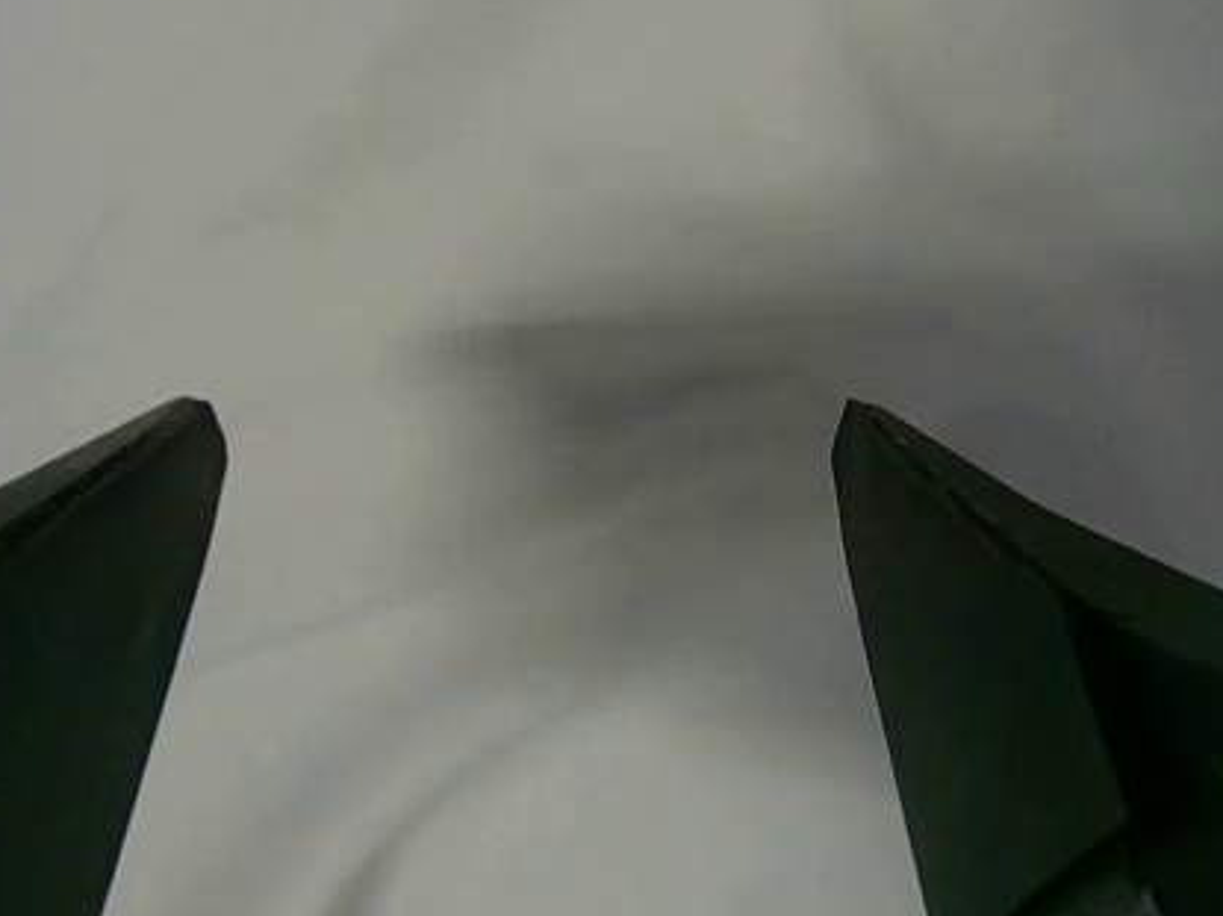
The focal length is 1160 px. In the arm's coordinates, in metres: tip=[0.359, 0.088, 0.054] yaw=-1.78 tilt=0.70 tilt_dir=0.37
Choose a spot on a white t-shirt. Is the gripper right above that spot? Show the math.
White t-shirt: at (526, 39)
Spot straight below the gripper: (642, 332)
Gap right in the image ≈ -0.020 m
Gap up in the image ≈ 0.045 m
Image right, in the arm's axes = (cos(yaw), sin(yaw)) = (cos(-1.78), sin(-1.78)) = (-0.208, -0.978)
Image up, in the arm's axes = (-sin(yaw), cos(yaw)) = (0.978, -0.208)
Move = gap right × image right + gap up × image up = -0.020 × (-0.208, -0.978) + 0.045 × (0.978, -0.208) = (0.048, 0.010) m
Goal = tip + move = (0.359, 0.088) + (0.048, 0.010) = (0.407, 0.098) m
Length of the move = √(0.048² + 0.010²) = 0.049 m
Lined up (within 0.02 m)? 0.049 ≥ 0.02, so no
